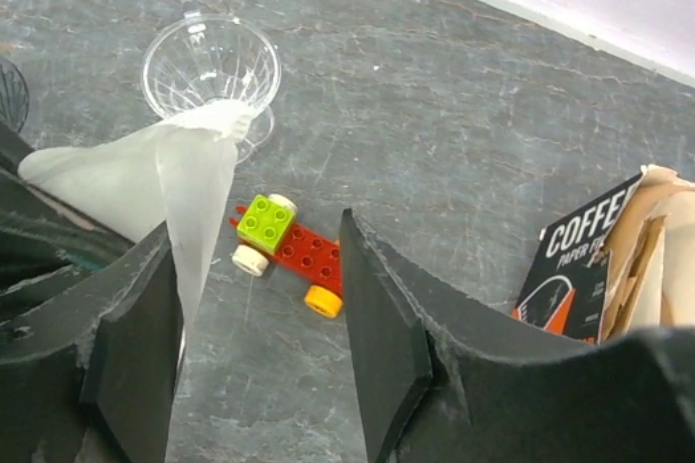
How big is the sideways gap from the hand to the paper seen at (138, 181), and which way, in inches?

left 1.3 in

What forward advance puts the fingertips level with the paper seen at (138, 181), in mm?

approximately 8 mm

